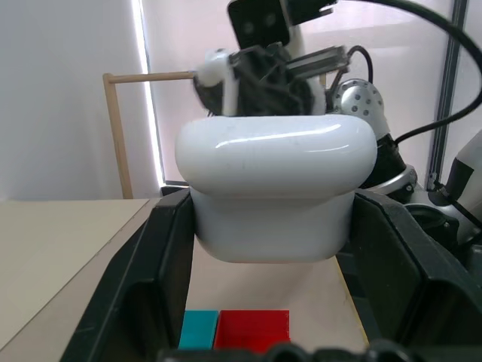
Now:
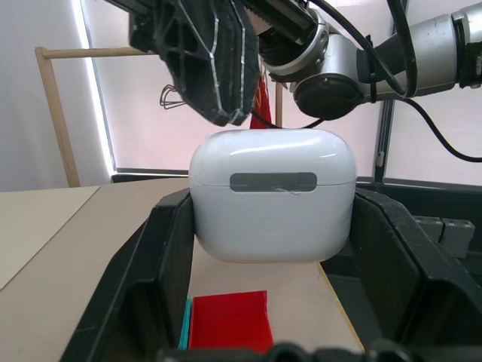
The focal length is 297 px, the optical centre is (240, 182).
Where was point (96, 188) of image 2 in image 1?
[146, 200]
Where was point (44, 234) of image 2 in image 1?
[98, 241]
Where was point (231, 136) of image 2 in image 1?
moved
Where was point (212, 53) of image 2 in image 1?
moved
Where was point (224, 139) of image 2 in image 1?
moved
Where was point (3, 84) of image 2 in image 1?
[75, 106]
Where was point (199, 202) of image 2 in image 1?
on the gripper
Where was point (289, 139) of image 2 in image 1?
moved
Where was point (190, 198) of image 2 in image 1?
on the gripper
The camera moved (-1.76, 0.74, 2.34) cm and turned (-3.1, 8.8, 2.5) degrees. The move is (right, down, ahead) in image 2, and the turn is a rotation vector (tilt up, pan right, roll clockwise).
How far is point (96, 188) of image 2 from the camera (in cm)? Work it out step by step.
In image 1: (146, 200)
Lens distortion: small
Corrected for the turn = (146, 200) rotated by (3.1, -8.8, -2.5) degrees = (94, 190)
Parallax in x = 94 - 96 = -2 px, too small to triangulate
Estimated depth ~ 65.9 cm
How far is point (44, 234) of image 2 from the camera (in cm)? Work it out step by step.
In image 1: (98, 241)
Lens distortion: small
Corrected for the turn = (98, 241) rotated by (3.1, -8.8, -2.5) degrees = (42, 237)
Parallax in y = 237 - 234 = 3 px, too small to triangulate
Estimated depth ~ 47.1 cm
